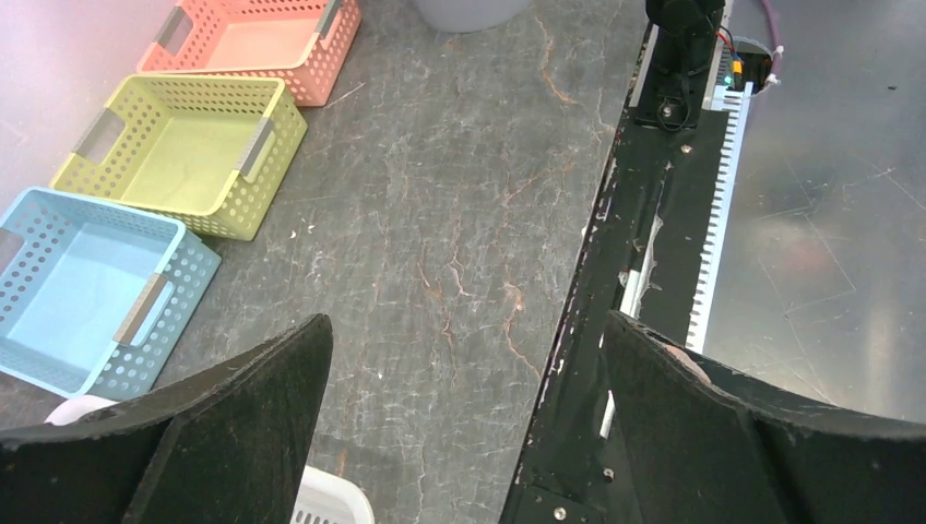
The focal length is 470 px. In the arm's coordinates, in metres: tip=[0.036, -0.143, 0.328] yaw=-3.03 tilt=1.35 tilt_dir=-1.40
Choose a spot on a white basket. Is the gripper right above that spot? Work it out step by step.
White basket: at (322, 490)
Where the gripper would land: (553, 434)
Gap right in the picture ≈ -0.167 m
Gap up in the picture ≈ -0.047 m
Picture right, in the arm's axes = (cos(yaw), sin(yaw)) = (cos(-3.03), sin(-3.03)) = (-0.994, -0.111)
Picture up, in the arm's axes = (-sin(yaw), cos(yaw)) = (0.111, -0.994)
Move = gap right × picture right + gap up × picture up = -0.167 × (-0.994, -0.111) + (-0.047) × (0.111, -0.994) = (0.161, 0.065) m
Target = tip + move = (0.036, -0.143) + (0.161, 0.065) = (0.197, -0.078) m
Length of the move = √(0.161² + 0.065²) = 0.174 m
Lined up (within 0.02 m)? 0.174 ≥ 0.02, so no
